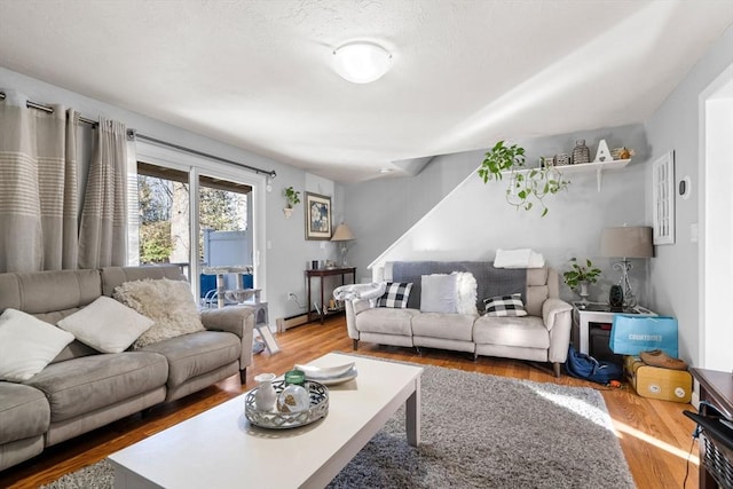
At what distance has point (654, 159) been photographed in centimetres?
315

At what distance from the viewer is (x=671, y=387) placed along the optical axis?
7.83 ft

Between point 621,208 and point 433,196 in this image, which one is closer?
point 621,208

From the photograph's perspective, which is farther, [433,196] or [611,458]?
[433,196]

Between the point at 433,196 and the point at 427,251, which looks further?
the point at 433,196

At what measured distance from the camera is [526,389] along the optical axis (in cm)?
256

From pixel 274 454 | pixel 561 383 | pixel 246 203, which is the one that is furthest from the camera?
pixel 246 203

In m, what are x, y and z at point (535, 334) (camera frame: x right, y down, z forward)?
(1.41, 0.75, 2.93)

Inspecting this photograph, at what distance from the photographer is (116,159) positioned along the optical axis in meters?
2.76

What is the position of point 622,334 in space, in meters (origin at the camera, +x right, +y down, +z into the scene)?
(1.98, 0.70, 2.72)

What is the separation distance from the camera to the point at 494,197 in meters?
4.00

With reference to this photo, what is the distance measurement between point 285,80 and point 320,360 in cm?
186

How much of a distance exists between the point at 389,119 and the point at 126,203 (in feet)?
7.60

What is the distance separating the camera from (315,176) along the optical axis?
540cm

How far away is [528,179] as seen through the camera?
3.78m

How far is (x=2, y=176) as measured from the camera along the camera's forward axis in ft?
7.17

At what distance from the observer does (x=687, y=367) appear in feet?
7.79

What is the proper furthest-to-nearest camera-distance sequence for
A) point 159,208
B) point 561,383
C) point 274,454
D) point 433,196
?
point 433,196 > point 159,208 > point 561,383 > point 274,454

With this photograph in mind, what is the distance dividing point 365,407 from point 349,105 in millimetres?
2287

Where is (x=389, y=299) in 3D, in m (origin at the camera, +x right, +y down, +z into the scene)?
(0.26, 0.60, 3.84)

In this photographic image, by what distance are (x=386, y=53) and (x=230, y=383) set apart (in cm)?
267

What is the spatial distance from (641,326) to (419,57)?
8.36ft

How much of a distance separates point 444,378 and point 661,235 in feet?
6.99
